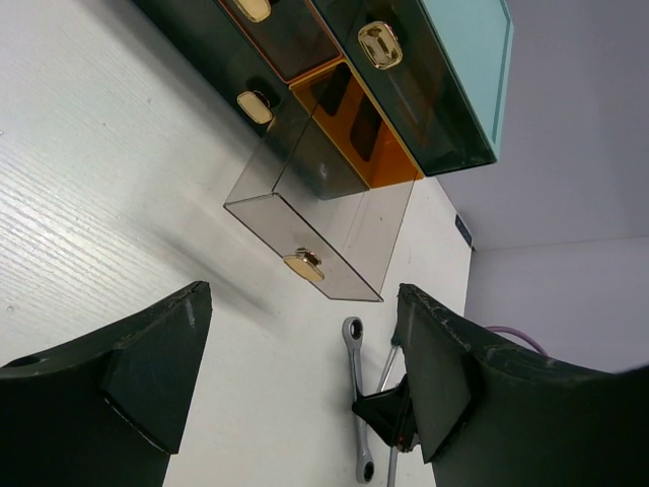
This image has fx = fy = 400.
Report the depth value at pixel <51, 172>.
1: 25.6 in
2: 11.8 in
2
How distant is pixel <574, 161> from pixel <585, 342>?
1: 14.1 in
2: 3.9 in
3: 9.2 in
4: 6.0 in
1
What's the depth to pixel <574, 161>?
1: 28.5 in
2: 128.4 in
3: 13.5 in
4: 60.5 in
1
What is the distance between the camera and pixel <47, 345>?
1: 6.1 in
2: 11.3 in
2
Identify the one closer to the camera: pixel <89, 421> or pixel <622, 357>.
1: pixel <89, 421>
2: pixel <622, 357>
1
From where this photo was taken, how far away is pixel <585, 342>?
1: 21.8 in
2: 31.0 in
2
